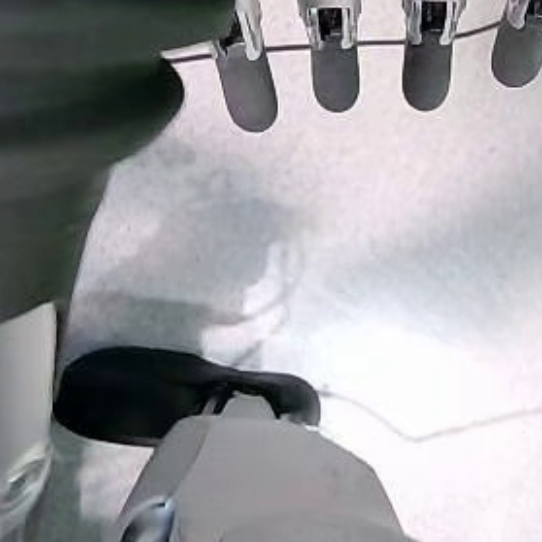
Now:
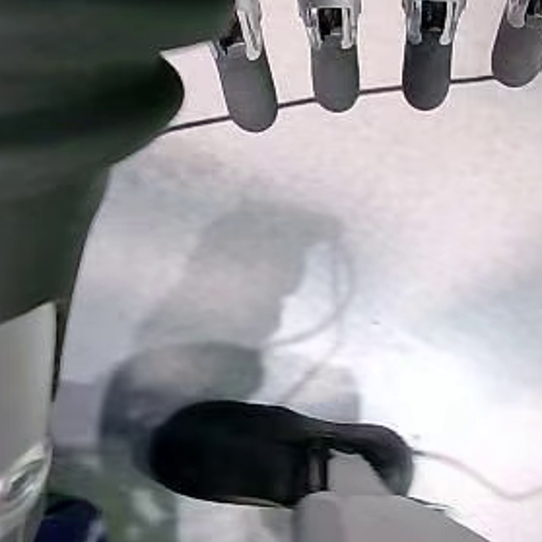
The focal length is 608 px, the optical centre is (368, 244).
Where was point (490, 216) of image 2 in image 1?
[409, 173]
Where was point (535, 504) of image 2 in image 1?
[437, 449]
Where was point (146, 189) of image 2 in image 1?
hidden
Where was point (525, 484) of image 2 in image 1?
[429, 430]
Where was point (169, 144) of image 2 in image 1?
hidden
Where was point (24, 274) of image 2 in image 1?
on the gripper
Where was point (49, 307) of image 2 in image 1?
on the gripper
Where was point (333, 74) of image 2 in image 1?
on the gripper
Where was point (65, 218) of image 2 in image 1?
on the gripper
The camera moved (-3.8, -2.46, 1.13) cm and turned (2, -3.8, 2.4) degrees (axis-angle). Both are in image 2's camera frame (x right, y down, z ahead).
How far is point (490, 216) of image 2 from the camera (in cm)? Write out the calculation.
In image 1: (409, 173)
Lens distortion: small
Corrected for the turn = (409, 173) rotated by (-2, 3.8, -2.4) degrees = (447, 192)
Shift in x = 447 − 490 = -43 px
Pixels from centre = 447 − 368 = 79 px
Depth = (focal length × move right − pixels from centre × move ahead) / shift = (608 × (-3.8) − 79 × 1.13) / (-43) = (-2310.4 − 89.27) / (-43) = -2399.67 / (-43) = 55.8 cm
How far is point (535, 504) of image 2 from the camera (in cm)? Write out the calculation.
In image 1: (437, 449)
Lens distortion: small
Corrected for the turn = (437, 449) rotated by (-2, 3.8, -2.4) degrees = (489, 471)
Shift in x = 489 − 535 = -46 px
Pixels from centre = 489 − 368 = 121 px
Depth = (focal length × move right − pixels from centre × move ahead) / shift = (608 × (-3.8) − 121 × 1.13) / (-46) = (-2310.4 − 136.73) / (-46) = -2447.13 / (-46) = 53.2 cm
